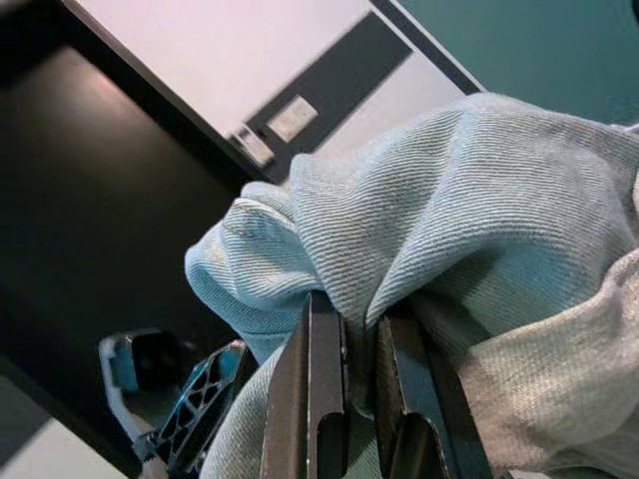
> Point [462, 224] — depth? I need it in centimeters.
Close to 8.1 cm.
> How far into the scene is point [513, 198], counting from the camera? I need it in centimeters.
I'd estimate 8.3 cm.
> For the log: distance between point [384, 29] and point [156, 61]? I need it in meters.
The distance is about 0.714 m.
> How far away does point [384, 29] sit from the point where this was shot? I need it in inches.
Close to 51.0 in.
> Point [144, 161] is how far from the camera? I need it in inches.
40.9 in, roughly.
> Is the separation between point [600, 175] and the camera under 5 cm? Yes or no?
No
